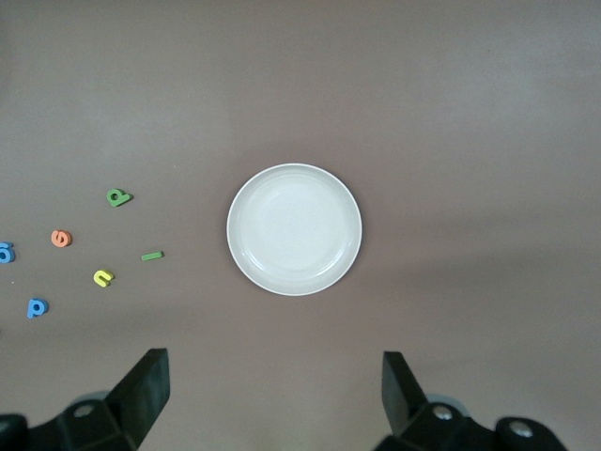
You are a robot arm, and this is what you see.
Question: Depth of the surface at <79, 425> from the viewer? Round it.
Answer: 4 inches

Question: What's the length of the vector from the surface at <79, 425> to the beige plate @ <293, 230>? Round it.
Answer: 18 inches

Question: please estimate depth for the surface at <429, 277>
Round it.
Answer: 22 inches

Question: What's the distance from my viewpoint to the beige plate @ <293, 230>? Round it.
Answer: 22 inches

Question: how far away is the surface at <95, 219> from the surface at <429, 277>
Round it.
Answer: 21 inches

Question: From the viewpoint of this shot, is the surface at <125, 225> under 50 inches away?
Answer: yep

Question: depth from camera for the surface at <275, 194>
Round it.
Answer: 21 inches

